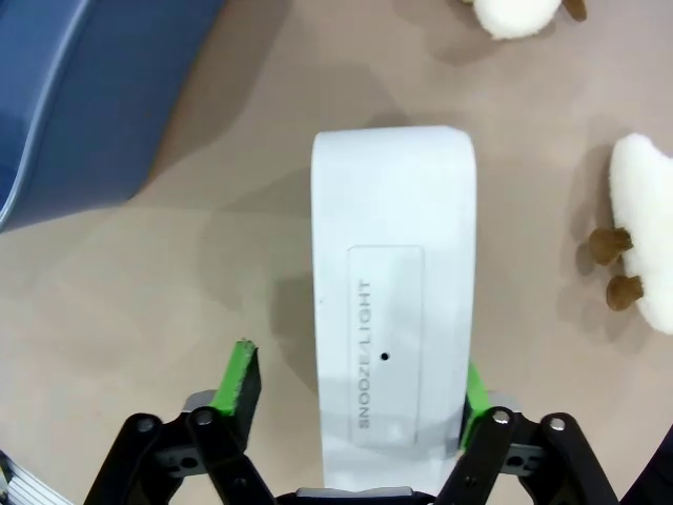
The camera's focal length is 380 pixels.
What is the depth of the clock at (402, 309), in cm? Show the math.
Actual span ≈ 4.6 cm
Endpoints: (314, 309), (472, 309)
Span in the image = 472 - 314 = 158 px
Depth = focal length * actual span / span in the image = 380 * 4.6 / 158 = 11.1 cm
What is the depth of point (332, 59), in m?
0.16
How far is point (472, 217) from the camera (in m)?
0.10
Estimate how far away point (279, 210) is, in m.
0.17
